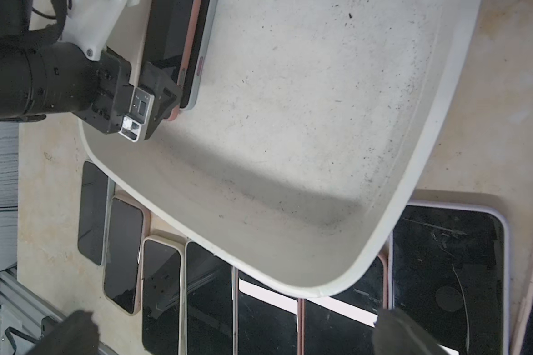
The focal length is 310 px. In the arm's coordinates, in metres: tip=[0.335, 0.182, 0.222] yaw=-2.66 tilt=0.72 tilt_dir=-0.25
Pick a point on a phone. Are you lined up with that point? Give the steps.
Phone: pixel (174, 11)
Where the gripper would land if it went straight down: (366, 198)
Offset right in the picture ≈ -0.199 m
Offset up in the picture ≈ 0.179 m
Picture right, in the arm's axes = (cos(yaw), sin(yaw)) = (cos(-2.66), sin(-2.66)) = (-0.886, -0.463)
Picture up, in the arm's axes = (-sin(yaw), cos(yaw)) = (0.463, -0.886)
Move = offset right · picture right + offset up · picture up = -0.199 · (-0.886, -0.463) + 0.179 · (0.463, -0.886) = (0.259, -0.066) m
Goal = tip + move = (0.335, 0.182) + (0.259, -0.066) = (0.594, 0.116) m
Length of the move = √(0.259² + (-0.066)²) = 0.267 m
Lined up (within 0.02 m)? 0.267 ≥ 0.02, so no
